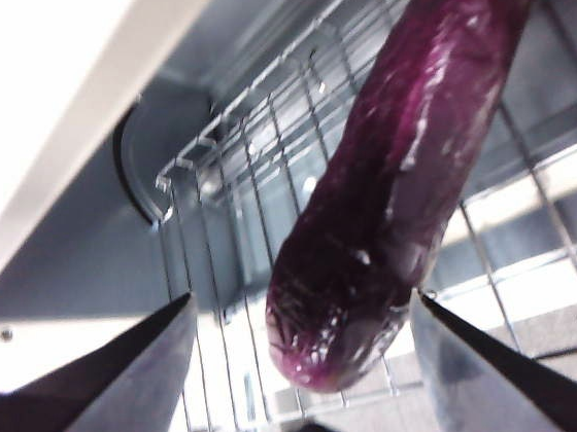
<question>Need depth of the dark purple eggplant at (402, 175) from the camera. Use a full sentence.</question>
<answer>The distance from the camera to the dark purple eggplant at (402, 175) is 13.0 centimeters.</answer>
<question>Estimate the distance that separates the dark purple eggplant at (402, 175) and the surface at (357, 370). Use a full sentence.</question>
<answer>The straight-line distance between the dark purple eggplant at (402, 175) and the surface at (357, 370) is 5.8 centimeters.</answer>
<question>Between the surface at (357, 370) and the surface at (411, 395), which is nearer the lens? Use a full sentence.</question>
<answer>Weighing the surface at (411, 395) against the surface at (357, 370) for camera distance, the nearer is the surface at (357, 370).</answer>
